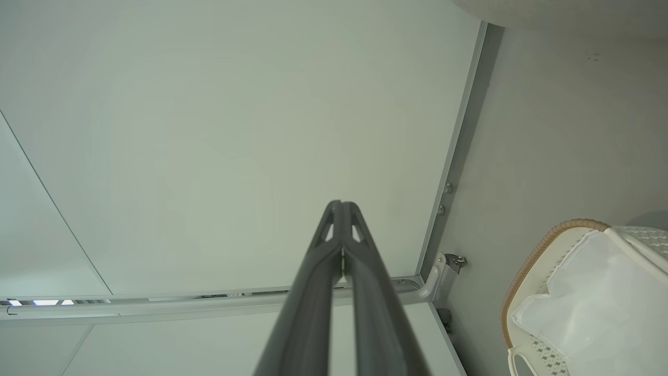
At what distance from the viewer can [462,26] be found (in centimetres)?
58.9

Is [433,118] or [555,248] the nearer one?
[555,248]

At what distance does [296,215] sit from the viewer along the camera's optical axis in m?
0.811

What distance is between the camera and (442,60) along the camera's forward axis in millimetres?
623

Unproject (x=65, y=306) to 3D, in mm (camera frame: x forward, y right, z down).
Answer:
(819, -912, 405)

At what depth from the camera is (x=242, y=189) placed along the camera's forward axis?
2.434ft

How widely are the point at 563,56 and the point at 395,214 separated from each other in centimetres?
56.4

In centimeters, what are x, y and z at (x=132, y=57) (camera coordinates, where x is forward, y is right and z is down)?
(55.0, -44.8, -28.7)

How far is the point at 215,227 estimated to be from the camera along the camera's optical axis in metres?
0.795

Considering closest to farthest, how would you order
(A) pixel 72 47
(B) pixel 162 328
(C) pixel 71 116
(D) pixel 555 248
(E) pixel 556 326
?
(D) pixel 555 248
(E) pixel 556 326
(A) pixel 72 47
(C) pixel 71 116
(B) pixel 162 328

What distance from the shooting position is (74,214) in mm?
717

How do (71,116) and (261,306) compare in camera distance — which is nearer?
(71,116)

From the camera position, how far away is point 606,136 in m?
0.407

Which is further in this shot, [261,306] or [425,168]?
[261,306]

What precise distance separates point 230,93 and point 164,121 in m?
0.182

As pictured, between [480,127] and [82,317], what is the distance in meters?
1.391

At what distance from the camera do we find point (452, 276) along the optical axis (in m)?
0.876

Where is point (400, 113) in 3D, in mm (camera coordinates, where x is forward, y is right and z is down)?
(681, 176, -196)

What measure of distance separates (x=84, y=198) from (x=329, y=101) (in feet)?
2.415

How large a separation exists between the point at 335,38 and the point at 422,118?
304 mm

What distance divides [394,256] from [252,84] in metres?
0.744

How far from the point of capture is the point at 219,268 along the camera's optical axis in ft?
2.908

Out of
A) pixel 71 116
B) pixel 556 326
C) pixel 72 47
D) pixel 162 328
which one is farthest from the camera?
pixel 162 328
